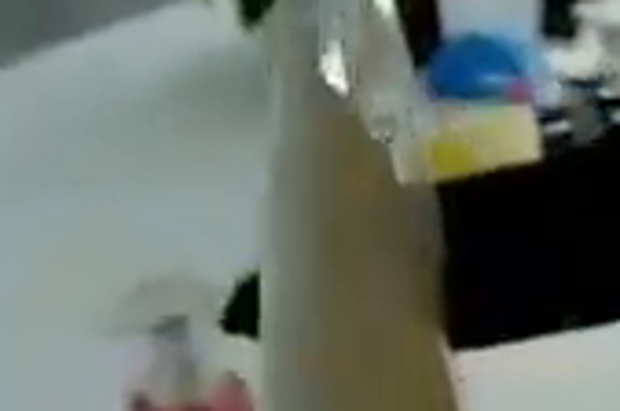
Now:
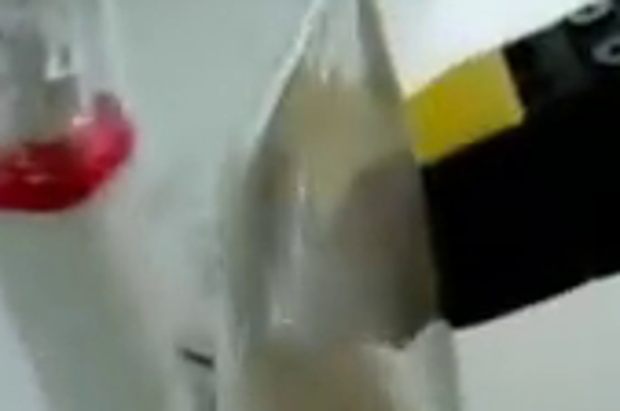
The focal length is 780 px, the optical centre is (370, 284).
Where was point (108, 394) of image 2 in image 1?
out of view
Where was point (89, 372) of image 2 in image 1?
out of view
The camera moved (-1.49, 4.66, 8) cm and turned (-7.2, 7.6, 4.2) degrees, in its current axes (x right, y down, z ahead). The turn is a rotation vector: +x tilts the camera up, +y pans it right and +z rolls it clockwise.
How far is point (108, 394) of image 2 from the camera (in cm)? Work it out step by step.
Same point in image 1: out of view, so can't triangulate
Depth by eye: about 19.7 cm
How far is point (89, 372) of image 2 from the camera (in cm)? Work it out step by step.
Same point in image 1: out of view, so can't triangulate
Depth by eye: about 19.2 cm
